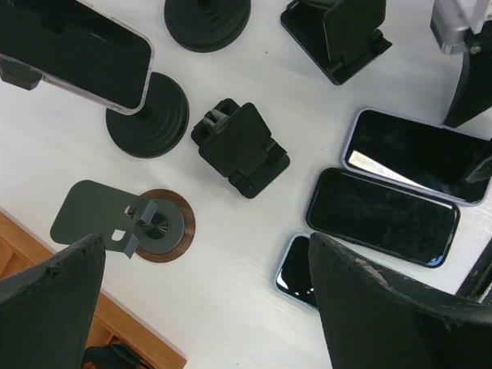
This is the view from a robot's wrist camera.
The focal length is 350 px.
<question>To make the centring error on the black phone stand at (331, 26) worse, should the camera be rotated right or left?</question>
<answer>left</answer>
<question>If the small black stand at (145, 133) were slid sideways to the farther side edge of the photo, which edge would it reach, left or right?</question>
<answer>right</answer>
